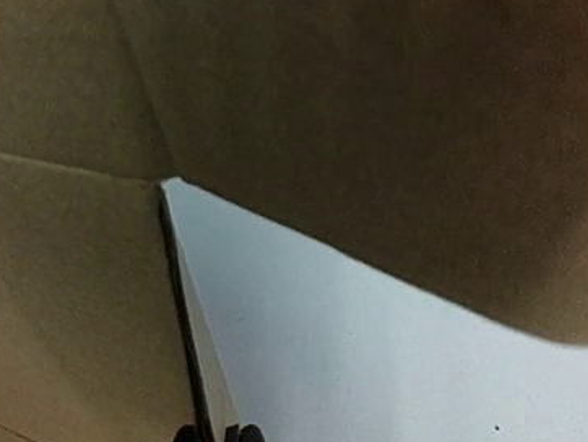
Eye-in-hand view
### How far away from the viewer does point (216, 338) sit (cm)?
31.9

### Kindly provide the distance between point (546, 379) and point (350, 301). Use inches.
4.9

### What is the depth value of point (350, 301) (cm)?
32.8

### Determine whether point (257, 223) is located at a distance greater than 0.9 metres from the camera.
No.

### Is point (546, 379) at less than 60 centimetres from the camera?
Yes.

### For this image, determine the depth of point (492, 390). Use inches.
11.3

